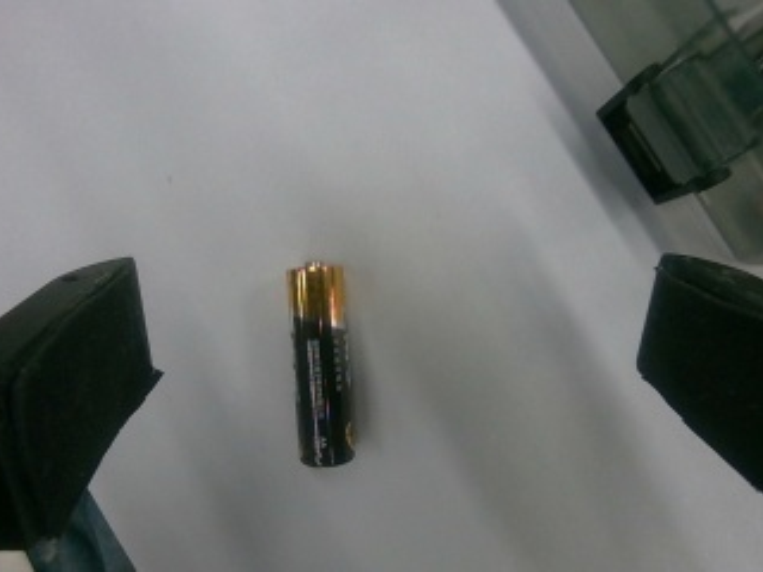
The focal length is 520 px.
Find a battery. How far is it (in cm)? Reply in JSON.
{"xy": [325, 363], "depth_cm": 12.5}
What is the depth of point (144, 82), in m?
0.142
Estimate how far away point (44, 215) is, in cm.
14.7
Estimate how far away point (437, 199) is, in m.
0.133
